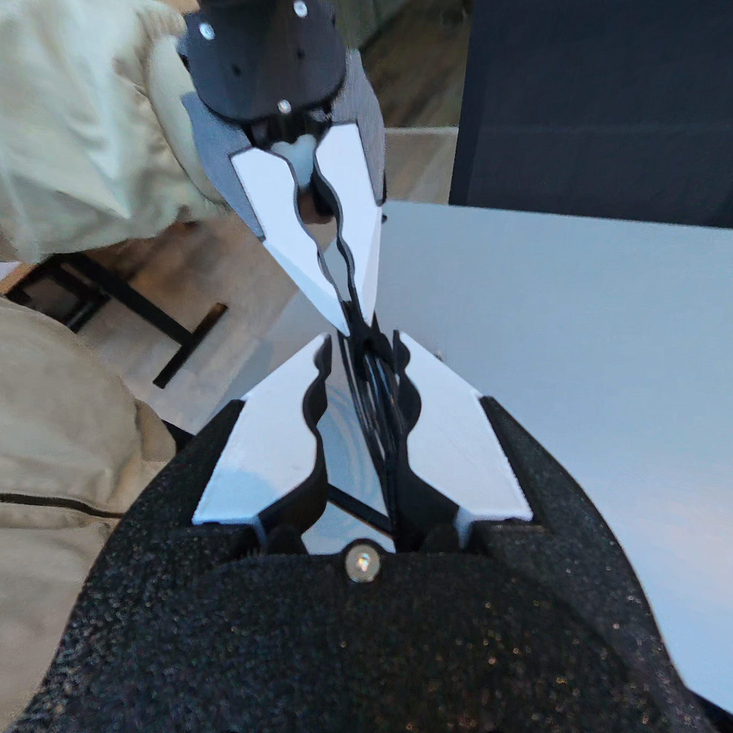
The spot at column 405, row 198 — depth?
roughly 1.923 m
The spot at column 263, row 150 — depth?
roughly 0.156 m
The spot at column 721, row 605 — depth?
roughly 0.283 m
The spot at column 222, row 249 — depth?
roughly 2.139 m
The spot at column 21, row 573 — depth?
roughly 0.231 m
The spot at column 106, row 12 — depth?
roughly 0.188 m
